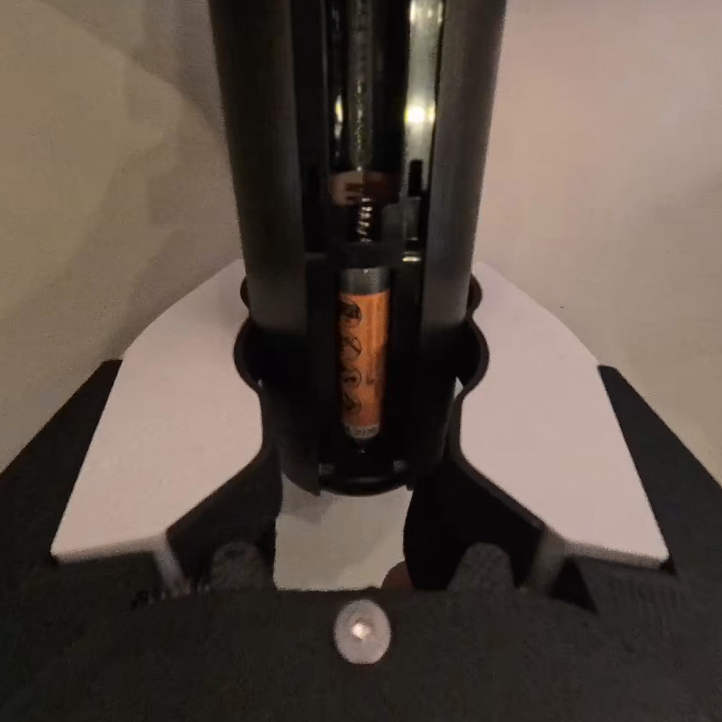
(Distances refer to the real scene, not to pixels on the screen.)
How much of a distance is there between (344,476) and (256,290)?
4.9 centimetres

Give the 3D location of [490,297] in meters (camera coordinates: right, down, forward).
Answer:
(0.030, -0.015, 0.109)

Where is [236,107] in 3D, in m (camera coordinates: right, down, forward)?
(-0.019, -0.038, 0.067)

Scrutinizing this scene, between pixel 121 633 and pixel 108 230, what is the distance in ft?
0.580

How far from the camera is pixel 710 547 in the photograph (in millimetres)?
65

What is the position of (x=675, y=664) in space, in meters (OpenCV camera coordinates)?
(0.033, 0.031, 0.055)

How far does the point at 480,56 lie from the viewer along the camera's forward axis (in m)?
0.063

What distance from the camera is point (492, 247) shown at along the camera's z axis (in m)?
0.214

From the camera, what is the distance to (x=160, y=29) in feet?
0.638

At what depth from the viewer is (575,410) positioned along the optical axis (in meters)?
0.083

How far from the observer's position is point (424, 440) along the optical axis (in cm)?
10.9

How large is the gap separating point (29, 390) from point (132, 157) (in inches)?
3.96

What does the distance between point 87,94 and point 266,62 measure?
0.588 feet

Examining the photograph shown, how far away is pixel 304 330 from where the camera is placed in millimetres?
88

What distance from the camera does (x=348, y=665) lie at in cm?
5.2

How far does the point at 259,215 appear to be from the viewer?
0.249ft
